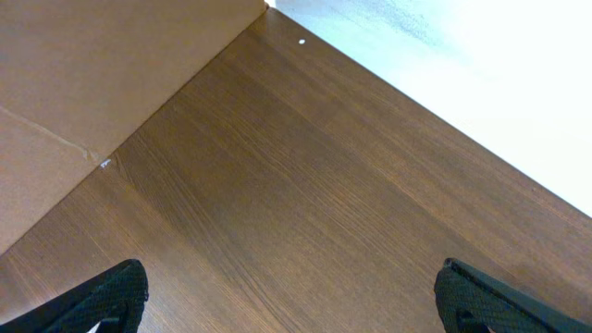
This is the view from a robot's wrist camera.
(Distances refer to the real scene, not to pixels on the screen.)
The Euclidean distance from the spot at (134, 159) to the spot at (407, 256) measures 18 in.
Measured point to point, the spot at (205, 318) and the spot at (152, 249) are 5 in apart.
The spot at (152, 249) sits 18 in from the camera.
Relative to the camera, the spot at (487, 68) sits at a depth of 15 in.
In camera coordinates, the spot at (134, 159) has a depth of 20 in.
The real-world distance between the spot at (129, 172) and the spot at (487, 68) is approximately 22 in.
